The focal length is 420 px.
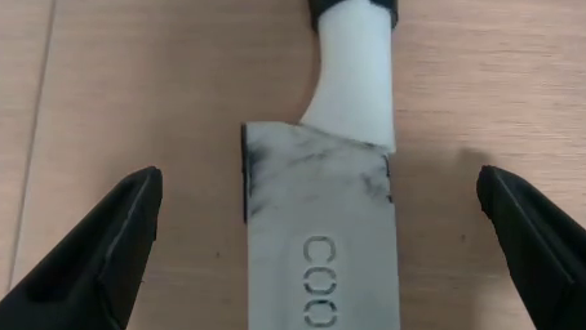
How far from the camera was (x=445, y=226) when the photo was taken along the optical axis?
121 mm

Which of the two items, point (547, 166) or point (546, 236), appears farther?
point (547, 166)

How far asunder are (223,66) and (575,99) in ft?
0.362

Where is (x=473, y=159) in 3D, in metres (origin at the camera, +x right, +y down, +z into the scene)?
(0.054, -0.002, 0.126)

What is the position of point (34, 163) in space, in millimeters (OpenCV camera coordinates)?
(-80, -1, 129)

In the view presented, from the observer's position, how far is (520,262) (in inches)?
3.90

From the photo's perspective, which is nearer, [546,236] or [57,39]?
[546,236]

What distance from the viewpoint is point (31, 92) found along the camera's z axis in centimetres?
13.5

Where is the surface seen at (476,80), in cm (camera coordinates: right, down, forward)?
(5.7, -2.6, 13.2)

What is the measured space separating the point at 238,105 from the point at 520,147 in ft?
0.286

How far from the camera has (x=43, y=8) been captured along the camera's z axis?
143mm

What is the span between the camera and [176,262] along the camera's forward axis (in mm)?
120

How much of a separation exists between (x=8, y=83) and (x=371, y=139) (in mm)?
118

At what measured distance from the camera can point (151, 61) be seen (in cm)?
13.7

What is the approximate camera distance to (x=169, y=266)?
0.120 meters

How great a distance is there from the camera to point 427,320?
0.375ft

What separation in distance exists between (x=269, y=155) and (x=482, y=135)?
0.214ft

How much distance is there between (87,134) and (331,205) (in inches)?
3.14

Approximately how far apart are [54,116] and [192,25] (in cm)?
5.3

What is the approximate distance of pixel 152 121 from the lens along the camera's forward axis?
13.2 cm
